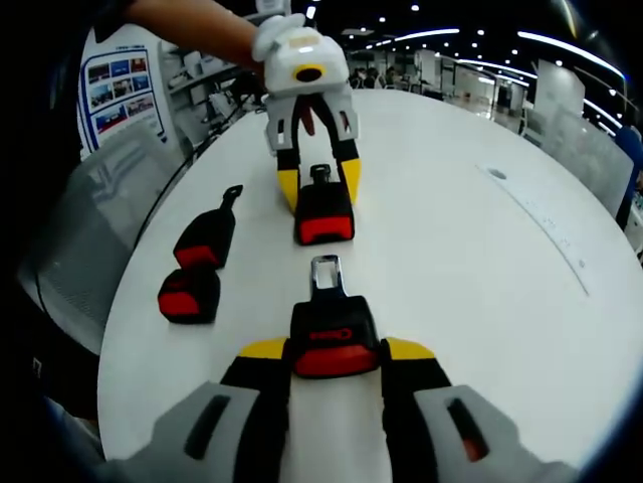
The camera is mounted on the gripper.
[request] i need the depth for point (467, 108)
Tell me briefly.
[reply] In this image, the depth of point (467, 108) is roughly 371.6 cm.
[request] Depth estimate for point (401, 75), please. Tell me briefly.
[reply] Along the camera's viewing axis, point (401, 75) is 423.1 cm out.
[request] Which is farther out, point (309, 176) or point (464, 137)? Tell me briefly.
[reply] Measured from the camera, the farther of point (309, 176) and point (464, 137) is point (464, 137).
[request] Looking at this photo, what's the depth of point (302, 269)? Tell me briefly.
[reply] Point (302, 269) lies at roughly 17.3 cm from the camera.
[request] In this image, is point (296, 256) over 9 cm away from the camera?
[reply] yes
